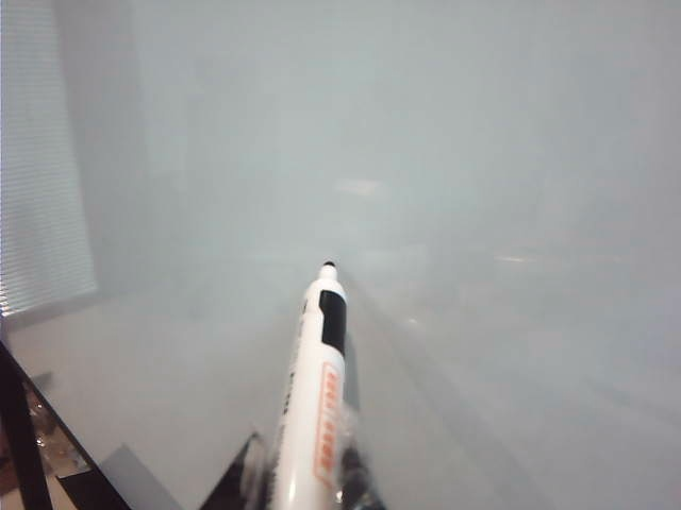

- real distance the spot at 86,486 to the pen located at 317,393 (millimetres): 516
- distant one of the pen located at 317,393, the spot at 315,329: spot at 315,329
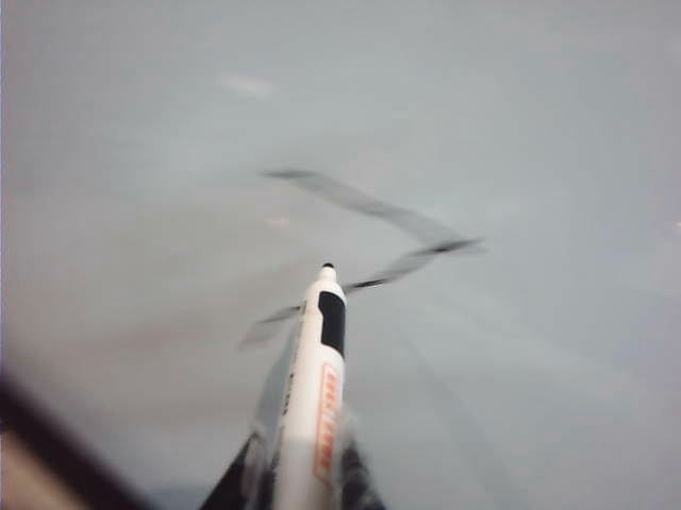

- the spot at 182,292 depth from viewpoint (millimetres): 291
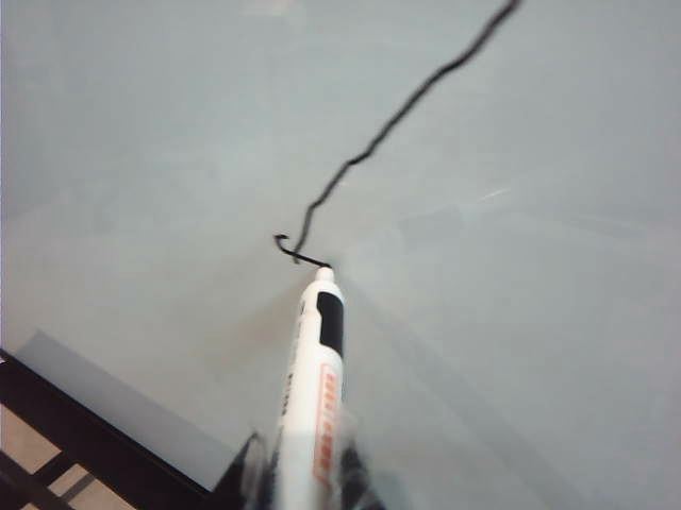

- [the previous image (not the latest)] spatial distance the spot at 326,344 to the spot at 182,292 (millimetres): 187
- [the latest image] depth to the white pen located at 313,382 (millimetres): 116
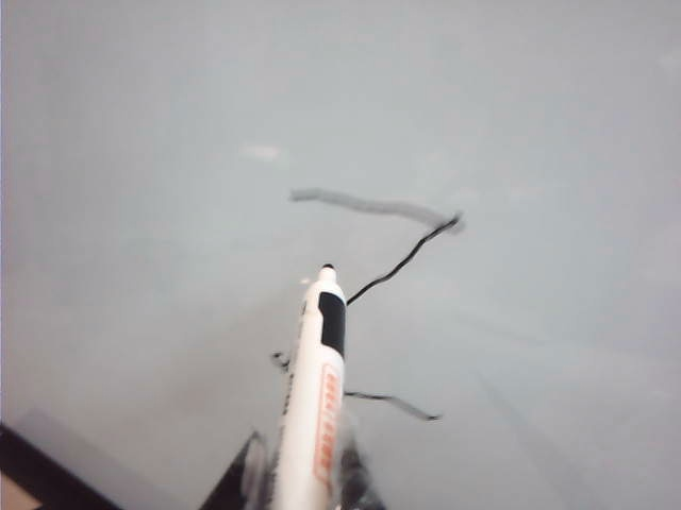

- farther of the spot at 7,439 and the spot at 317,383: spot at 7,439
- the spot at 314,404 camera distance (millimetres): 108
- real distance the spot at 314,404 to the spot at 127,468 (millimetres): 399
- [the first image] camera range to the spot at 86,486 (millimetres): 503
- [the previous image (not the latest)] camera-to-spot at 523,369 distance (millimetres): 171
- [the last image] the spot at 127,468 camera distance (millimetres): 426
